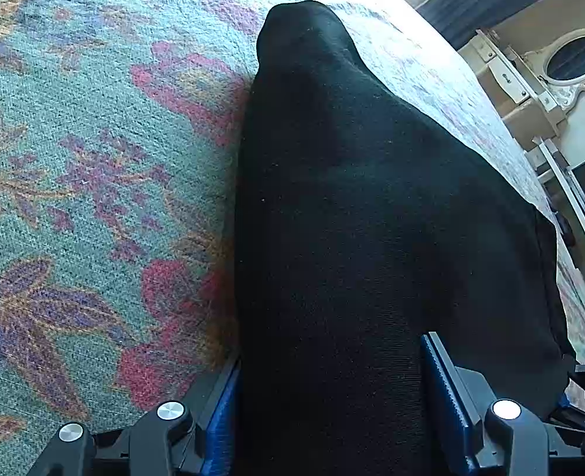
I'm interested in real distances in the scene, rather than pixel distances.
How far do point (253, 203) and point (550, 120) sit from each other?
2618 mm

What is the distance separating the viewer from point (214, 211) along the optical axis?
13.6 cm

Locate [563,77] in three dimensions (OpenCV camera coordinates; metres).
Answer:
(2.035, -1.285, 1.994)

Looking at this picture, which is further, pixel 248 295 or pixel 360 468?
pixel 248 295

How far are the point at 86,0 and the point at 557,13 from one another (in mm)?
3515

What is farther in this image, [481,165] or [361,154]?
[481,165]

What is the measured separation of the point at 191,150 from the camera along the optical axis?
0.474 ft

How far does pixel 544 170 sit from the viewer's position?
176.4 centimetres

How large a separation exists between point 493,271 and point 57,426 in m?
0.192

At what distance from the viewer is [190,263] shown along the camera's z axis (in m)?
0.119

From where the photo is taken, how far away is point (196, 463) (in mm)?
63

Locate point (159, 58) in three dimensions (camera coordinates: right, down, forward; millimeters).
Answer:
(-71, -91, 161)

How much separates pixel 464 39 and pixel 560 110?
43.56 inches

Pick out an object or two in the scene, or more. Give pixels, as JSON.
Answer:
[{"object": "floral bedspread", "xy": [14, 163]}]

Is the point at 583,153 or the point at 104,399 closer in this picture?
the point at 104,399

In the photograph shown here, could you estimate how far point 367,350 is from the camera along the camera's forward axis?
0.091 m

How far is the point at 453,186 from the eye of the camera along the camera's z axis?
173 millimetres

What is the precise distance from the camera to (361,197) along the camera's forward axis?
0.383ft
